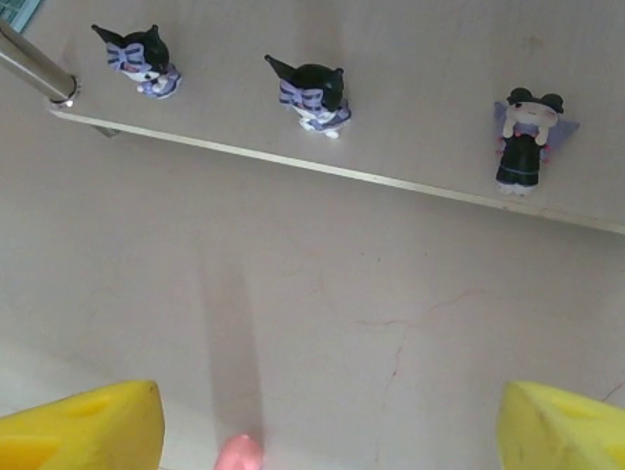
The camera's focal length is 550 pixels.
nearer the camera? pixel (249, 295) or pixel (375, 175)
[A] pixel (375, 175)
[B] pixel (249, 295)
[A]
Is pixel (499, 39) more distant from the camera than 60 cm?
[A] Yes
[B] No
[B]
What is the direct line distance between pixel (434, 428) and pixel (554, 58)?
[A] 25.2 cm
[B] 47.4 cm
[A]
